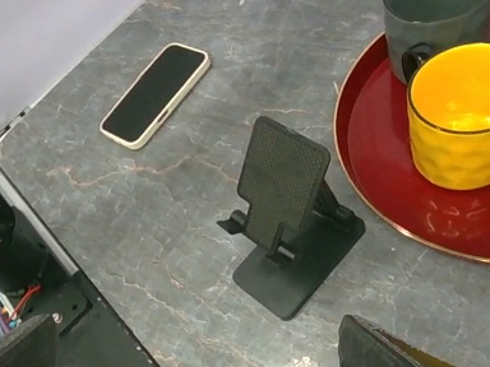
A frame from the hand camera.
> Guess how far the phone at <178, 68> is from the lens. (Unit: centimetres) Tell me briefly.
Seen from the camera, the phone at <178, 68> lies at a depth of 61.1 cm.
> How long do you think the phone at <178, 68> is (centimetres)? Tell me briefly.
In the real world, the longest dimension of the phone at <178, 68> is about 15.1 cm.
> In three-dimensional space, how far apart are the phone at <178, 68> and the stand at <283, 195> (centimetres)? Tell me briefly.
The distance separating the phone at <178, 68> and the stand at <283, 195> is roughly 32.4 cm.
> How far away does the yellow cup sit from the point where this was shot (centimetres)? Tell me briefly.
The yellow cup is at a depth of 41.3 cm.
